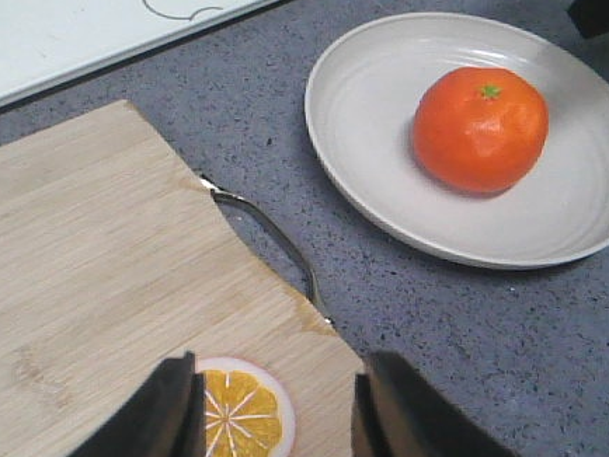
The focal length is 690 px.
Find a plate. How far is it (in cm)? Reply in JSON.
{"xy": [583, 195], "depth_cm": 40.6}
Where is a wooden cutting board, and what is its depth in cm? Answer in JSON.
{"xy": [13, 289], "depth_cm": 31.1}
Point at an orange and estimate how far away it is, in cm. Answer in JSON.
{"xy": [480, 121], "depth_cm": 36.1}
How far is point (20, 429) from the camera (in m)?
0.274
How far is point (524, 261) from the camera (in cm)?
34.9
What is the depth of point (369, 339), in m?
0.334
